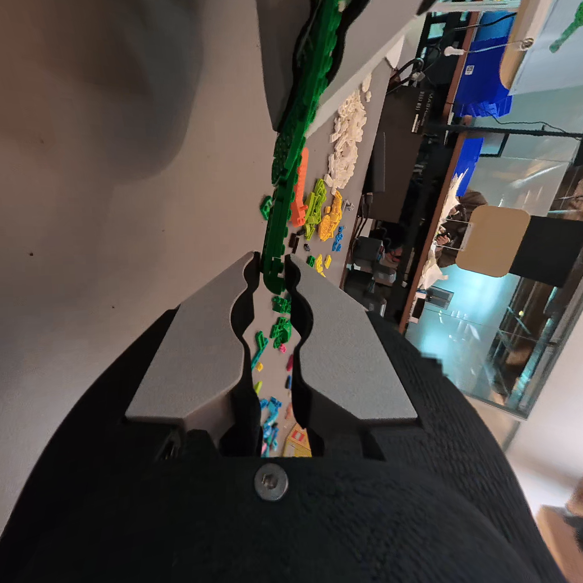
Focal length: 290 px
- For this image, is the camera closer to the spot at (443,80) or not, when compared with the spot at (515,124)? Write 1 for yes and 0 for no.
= 1
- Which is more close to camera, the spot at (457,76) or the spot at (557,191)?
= spot at (457,76)
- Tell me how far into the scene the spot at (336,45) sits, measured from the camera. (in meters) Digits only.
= 0.12
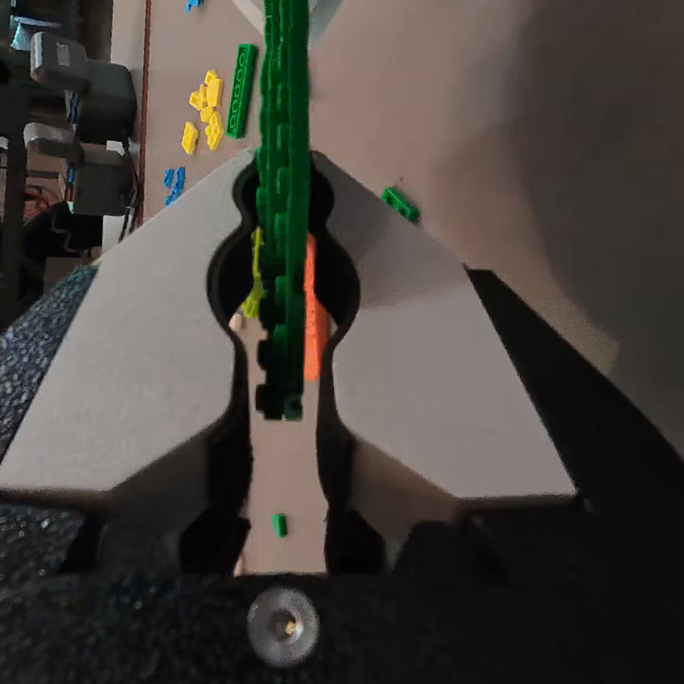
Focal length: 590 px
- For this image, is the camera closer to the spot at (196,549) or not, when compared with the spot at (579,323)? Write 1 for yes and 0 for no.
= 0
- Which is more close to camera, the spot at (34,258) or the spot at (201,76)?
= spot at (201,76)
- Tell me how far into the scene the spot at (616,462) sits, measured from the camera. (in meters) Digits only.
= 0.08
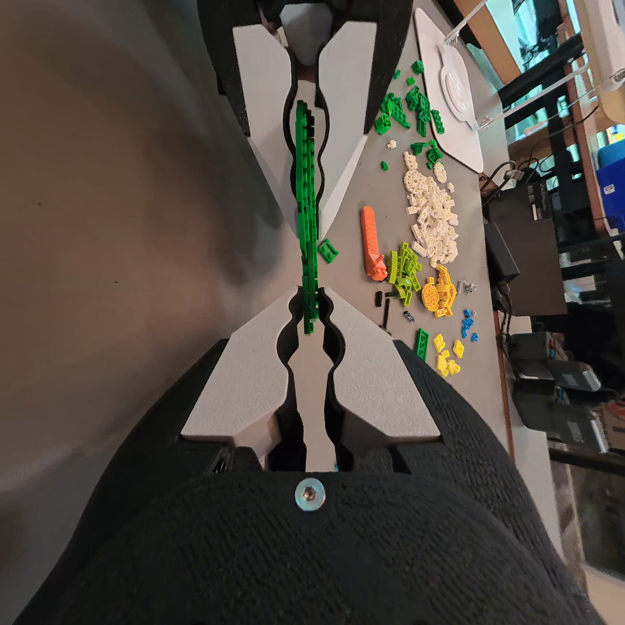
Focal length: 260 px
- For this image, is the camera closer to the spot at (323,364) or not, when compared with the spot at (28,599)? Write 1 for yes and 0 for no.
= 0
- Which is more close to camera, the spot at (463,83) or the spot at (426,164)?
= spot at (426,164)
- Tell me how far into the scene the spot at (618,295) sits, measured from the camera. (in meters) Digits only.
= 1.17
